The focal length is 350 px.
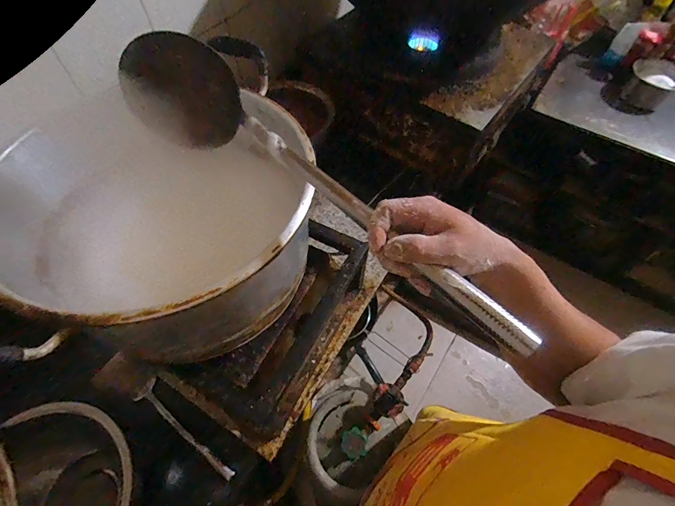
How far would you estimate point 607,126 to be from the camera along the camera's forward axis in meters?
1.047

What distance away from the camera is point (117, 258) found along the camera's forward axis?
0.580 metres

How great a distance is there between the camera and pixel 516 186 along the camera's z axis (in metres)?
1.566

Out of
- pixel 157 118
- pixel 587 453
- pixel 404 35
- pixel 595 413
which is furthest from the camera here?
pixel 404 35

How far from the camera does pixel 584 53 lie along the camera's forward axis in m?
1.155

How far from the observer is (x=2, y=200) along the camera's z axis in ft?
1.500

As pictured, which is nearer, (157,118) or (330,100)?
(157,118)

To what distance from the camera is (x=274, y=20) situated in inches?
34.61

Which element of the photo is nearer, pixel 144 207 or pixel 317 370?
pixel 144 207

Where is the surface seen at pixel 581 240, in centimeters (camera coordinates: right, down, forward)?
(110.7, -5.5, 159.9)

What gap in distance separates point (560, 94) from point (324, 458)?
49.90 inches

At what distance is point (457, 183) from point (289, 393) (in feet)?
2.696

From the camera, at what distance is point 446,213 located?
12.07 inches

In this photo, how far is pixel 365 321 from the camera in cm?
135.9

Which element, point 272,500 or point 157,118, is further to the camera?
point 272,500

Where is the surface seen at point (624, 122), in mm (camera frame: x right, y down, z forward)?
(849, -385, 1042)

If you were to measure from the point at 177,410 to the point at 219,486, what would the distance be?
17.7 centimetres

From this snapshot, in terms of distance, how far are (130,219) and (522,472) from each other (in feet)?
2.073

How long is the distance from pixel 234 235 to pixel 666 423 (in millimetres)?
645

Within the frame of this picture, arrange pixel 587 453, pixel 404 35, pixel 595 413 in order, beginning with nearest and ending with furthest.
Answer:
pixel 587 453
pixel 595 413
pixel 404 35

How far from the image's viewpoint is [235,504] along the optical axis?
713mm

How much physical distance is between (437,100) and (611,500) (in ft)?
2.672

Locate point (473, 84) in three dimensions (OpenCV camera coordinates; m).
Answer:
(0.339, -0.420, 0.879)
